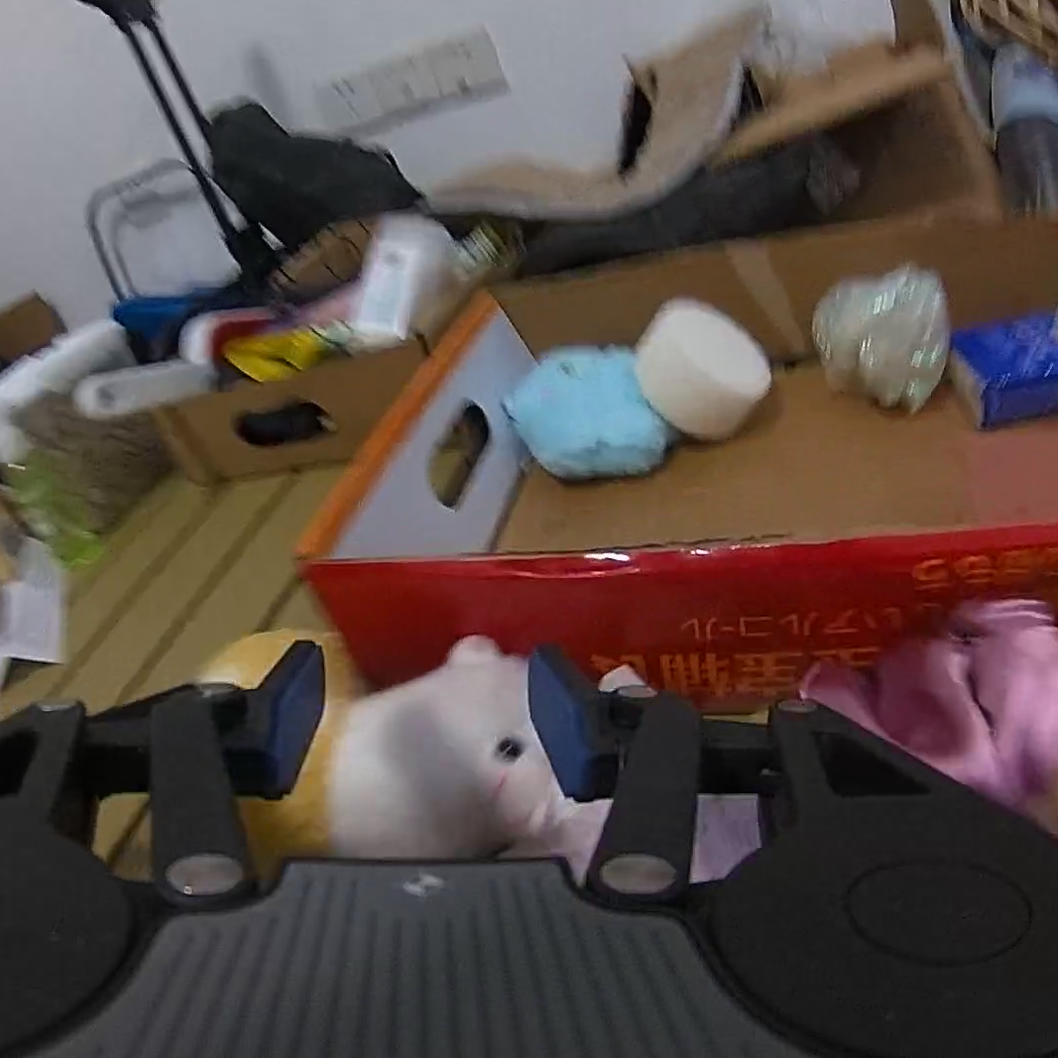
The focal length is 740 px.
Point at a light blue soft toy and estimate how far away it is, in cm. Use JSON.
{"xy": [585, 419], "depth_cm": 32.0}
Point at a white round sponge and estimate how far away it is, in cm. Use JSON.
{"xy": [701, 366], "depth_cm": 30.2}
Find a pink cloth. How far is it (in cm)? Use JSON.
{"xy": [982, 702], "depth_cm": 11.7}
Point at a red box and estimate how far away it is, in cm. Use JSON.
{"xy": [723, 617], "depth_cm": 17.9}
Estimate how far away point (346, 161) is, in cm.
75.5
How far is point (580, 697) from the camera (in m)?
0.10
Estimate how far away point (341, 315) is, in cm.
46.1
